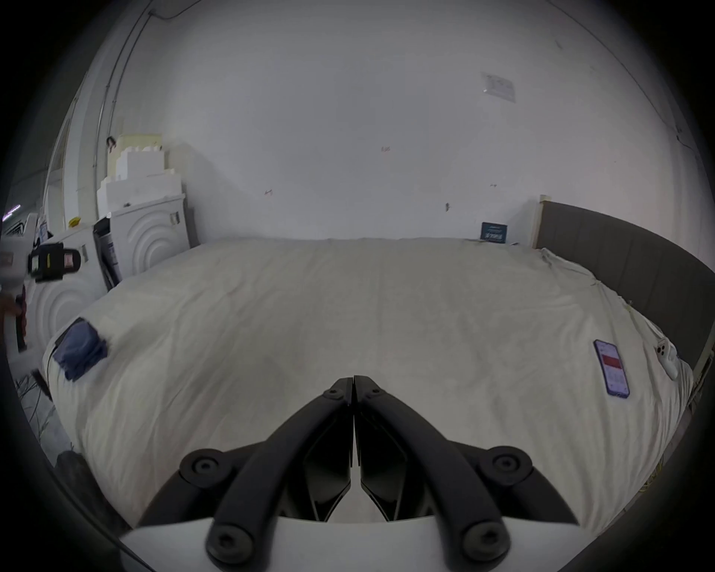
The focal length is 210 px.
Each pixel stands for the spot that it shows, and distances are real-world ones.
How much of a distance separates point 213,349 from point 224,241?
0.952 meters

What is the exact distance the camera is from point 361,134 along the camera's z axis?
893mm

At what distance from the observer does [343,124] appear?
873 millimetres

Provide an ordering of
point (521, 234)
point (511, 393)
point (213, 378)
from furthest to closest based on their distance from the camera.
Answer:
point (521, 234), point (213, 378), point (511, 393)

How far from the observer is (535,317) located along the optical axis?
369 millimetres

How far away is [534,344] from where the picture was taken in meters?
0.299

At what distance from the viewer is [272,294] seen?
1.565ft

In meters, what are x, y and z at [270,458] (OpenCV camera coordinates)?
(-0.024, 0.046, 0.042)

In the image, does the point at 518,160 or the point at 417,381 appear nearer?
the point at 417,381

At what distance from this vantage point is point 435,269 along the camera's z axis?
0.618 meters

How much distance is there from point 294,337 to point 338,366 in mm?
100

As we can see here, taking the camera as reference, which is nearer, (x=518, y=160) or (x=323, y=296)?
(x=323, y=296)

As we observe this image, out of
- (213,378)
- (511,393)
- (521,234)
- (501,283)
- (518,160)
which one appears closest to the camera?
(511,393)

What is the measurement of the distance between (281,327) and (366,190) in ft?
2.886

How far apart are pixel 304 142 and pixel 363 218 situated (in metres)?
0.525

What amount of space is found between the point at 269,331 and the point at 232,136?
4.120 ft

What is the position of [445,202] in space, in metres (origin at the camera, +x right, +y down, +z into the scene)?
(0.460, -0.445, 1.004)

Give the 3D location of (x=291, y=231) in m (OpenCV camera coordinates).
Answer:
(-0.378, -0.312, 1.136)

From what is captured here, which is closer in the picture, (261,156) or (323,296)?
(323,296)

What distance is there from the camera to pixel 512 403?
0.689 ft

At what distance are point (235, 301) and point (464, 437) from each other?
0.505 m

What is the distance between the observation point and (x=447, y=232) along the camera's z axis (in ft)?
3.513

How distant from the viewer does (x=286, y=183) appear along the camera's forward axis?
3.362 feet
